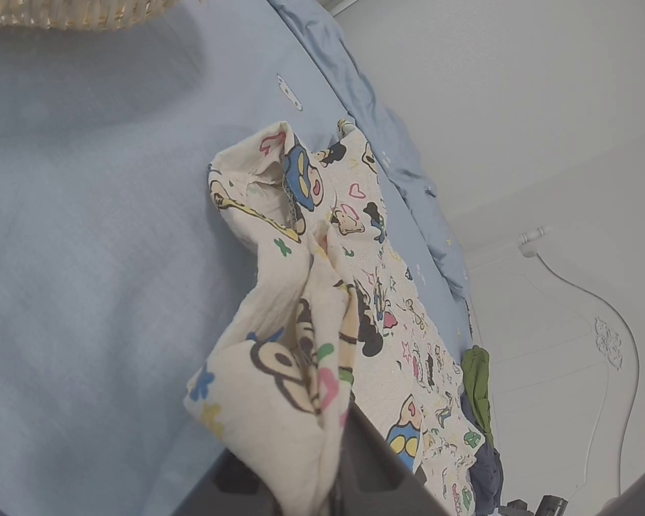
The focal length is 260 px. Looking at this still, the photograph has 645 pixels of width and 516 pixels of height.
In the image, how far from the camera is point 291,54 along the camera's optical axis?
0.367m

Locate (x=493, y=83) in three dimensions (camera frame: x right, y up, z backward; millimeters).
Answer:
(1001, 993, -1204)

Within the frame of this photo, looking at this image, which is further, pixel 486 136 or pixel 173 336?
pixel 486 136

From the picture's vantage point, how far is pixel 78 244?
6.9cm

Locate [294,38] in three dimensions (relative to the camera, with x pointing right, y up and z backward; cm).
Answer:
(-5.1, 45.1, -44.4)

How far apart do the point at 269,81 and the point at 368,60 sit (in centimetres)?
142.1

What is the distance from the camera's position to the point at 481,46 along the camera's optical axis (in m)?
1.085

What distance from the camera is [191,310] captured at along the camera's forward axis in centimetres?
9.9

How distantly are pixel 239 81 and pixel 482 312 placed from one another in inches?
52.53

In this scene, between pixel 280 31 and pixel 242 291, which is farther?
pixel 280 31

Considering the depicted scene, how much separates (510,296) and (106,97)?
56.58 inches

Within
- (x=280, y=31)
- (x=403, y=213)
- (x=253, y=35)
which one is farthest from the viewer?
(x=403, y=213)

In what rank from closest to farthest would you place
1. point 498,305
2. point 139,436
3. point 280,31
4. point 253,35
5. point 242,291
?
point 139,436 → point 242,291 → point 253,35 → point 280,31 → point 498,305

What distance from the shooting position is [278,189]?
15.9 cm

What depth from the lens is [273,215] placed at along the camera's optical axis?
0.155 metres

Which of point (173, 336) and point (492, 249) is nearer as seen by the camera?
point (173, 336)

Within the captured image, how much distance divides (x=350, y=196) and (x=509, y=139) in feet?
5.762

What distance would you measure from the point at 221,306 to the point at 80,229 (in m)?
0.066

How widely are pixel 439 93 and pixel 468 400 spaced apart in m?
1.541

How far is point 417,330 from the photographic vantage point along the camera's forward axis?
13.47 inches

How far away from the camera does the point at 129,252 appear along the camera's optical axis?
0.085 m

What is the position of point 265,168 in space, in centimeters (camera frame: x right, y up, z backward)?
(-3.4, 5.4, -15.1)

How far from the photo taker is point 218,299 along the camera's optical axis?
113 mm
